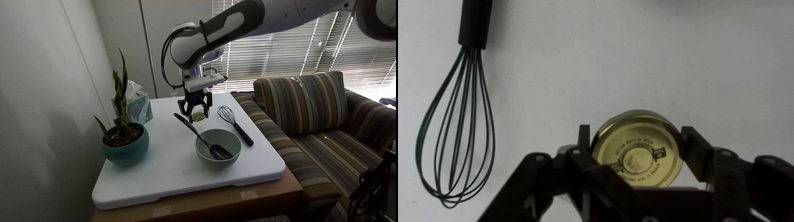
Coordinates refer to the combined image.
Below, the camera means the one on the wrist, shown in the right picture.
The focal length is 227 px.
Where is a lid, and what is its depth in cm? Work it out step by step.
Position in the image: (637, 153)
Edges: (606, 122), (678, 173)
Span in pixels = √((678 − 606)² + (173 − 122)²) = 88 px
Physical span ≈ 6.5 cm
Distance = focal length × physical span / span in pixels = 227 × 6.5 / 88 = 16.8 cm
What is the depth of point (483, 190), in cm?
23.8
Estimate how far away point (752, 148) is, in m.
0.22
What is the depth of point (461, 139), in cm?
23.0
